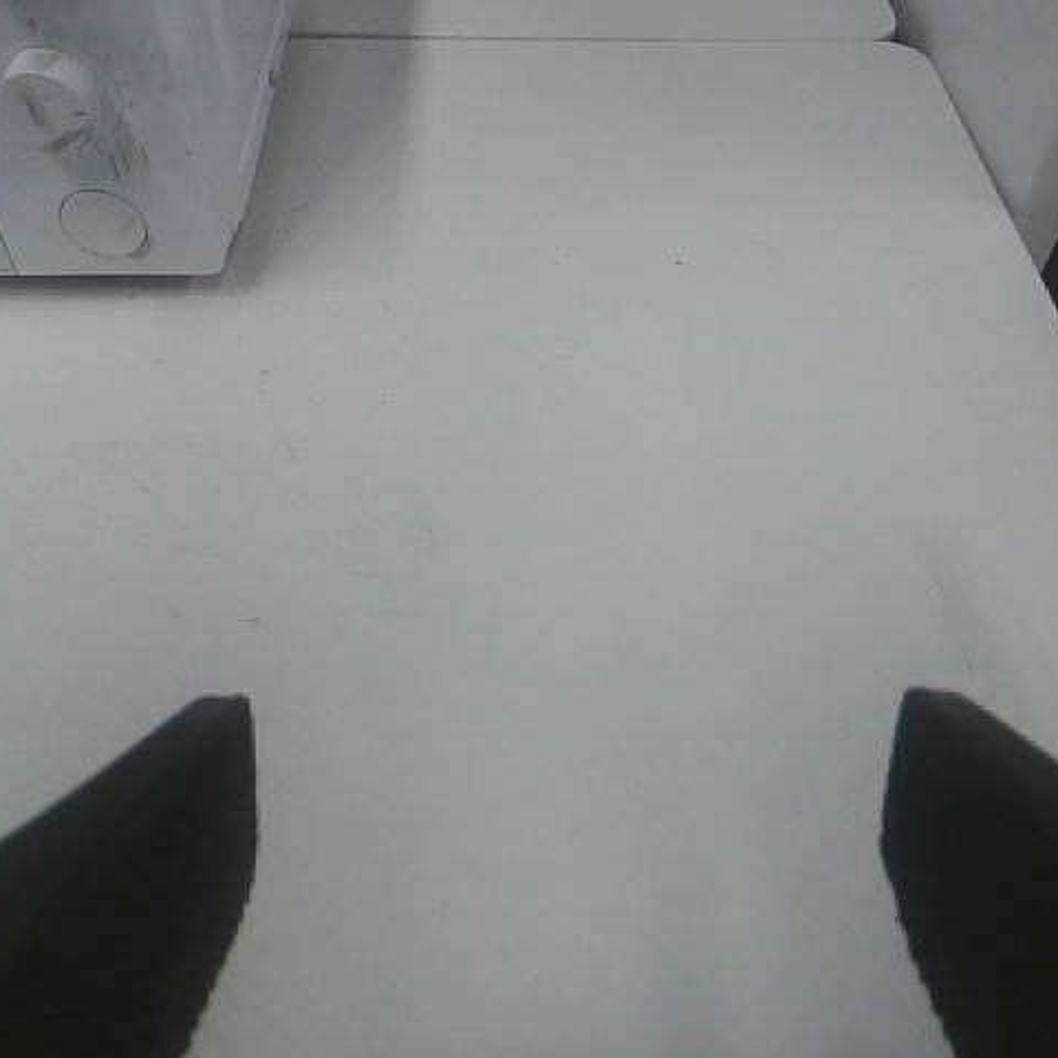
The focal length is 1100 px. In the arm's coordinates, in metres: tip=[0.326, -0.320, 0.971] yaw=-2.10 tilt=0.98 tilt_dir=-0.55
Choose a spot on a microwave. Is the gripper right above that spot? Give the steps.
Microwave: at (76, 133)
Spot straight below the gripper: below the image
Error right in the image: about -0.181 m
Error up in the image: about 0.319 m
Image right, in the arm's axes = (cos(yaw), sin(yaw)) = (cos(-2.10), sin(-2.10)) = (-0.505, -0.863)
Image up, in the arm's axes = (-sin(yaw), cos(yaw)) = (0.863, -0.505)
Move = error right * image right + error up * image up = -0.181 * (-0.505, -0.863) + 0.319 * (0.863, -0.505) = (0.367, -0.005) m
New position = tip + move = (0.326, -0.320) + (0.367, -0.005) = (0.693, -0.325) m
Distance to move = sqrt(0.367^2 + (-0.005)^2) = 0.367 m
Lined up (within 0.02 m)? 0.367 >= 0.02, so no
